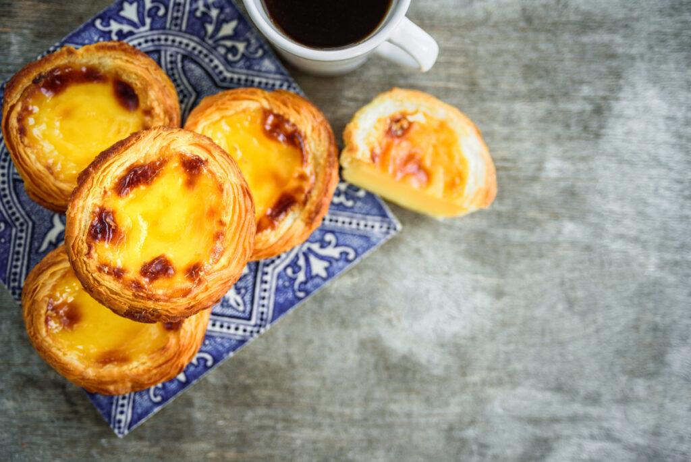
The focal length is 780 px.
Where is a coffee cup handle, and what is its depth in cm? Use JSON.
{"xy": [409, 47], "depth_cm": 32.1}
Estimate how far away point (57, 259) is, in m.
0.341
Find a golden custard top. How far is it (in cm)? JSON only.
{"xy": [159, 225], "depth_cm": 29.6}
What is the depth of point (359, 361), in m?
0.382
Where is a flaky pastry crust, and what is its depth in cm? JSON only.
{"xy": [109, 231], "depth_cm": 29.1}
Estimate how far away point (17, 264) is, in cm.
36.4
